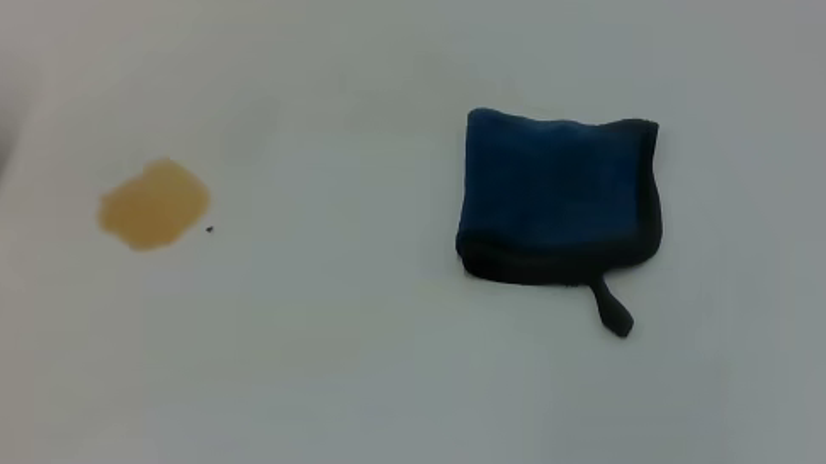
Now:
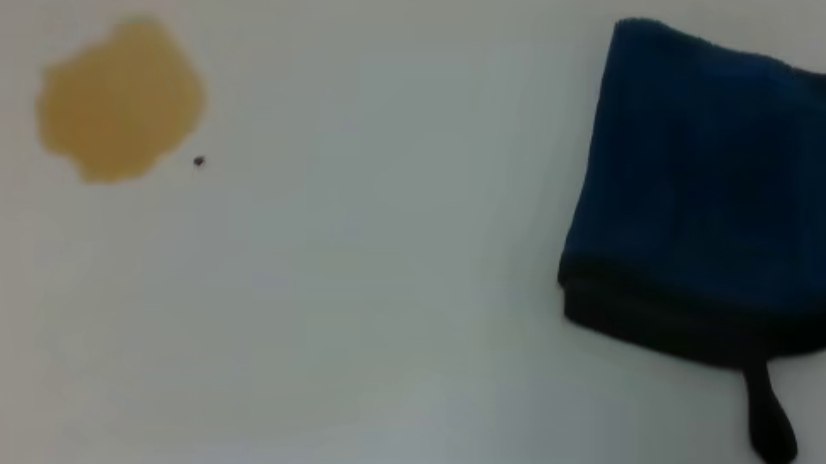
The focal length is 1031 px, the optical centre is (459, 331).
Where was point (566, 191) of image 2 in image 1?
[455, 209]
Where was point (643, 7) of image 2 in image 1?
[481, 104]
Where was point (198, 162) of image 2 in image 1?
[208, 230]
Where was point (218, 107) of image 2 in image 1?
[219, 199]
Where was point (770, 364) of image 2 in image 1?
[605, 276]
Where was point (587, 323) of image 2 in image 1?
[482, 275]
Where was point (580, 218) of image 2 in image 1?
[464, 212]
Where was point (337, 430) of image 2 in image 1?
[324, 363]
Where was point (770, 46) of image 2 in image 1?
[570, 117]
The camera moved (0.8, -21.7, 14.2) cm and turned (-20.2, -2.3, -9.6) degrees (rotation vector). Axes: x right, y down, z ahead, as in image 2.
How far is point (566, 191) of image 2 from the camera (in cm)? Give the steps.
Match in image 1: (455, 209)
Lens distortion: small
With the camera's turn undone = (455, 209) rotated by (20.2, 2.3, 9.6) degrees = (554, -187)
Disparity in y = -187 - 191 = -378 px
Pixels from centre = -187 - 331 = -518 px
Depth = (focal length · move down - pixels from centre · move ahead) / disparity = (1031 · (-21.7) - (-518) · 14.2) / (-378) = (-22372.7 - (-7355.6)) / (-378) = -15017.1 / (-378) = 39.7 cm
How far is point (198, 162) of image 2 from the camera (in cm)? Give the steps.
Match in image 1: (208, 230)
Lens distortion: small
With the camera's turn undone = (208, 230) rotated by (20.2, 2.3, 9.6) degrees = (281, -206)
Disparity in y = -206 - 162 = -368 px
Pixels from centre = -206 - 331 = -537 px
Depth = (focal length · move down - pixels from centre · move ahead) / disparity = (1031 · (-21.7) - (-537) · 14.2) / (-368) = (-22372.7 - (-7625.4)) / (-368) = -14747.3 / (-368) = 40.1 cm
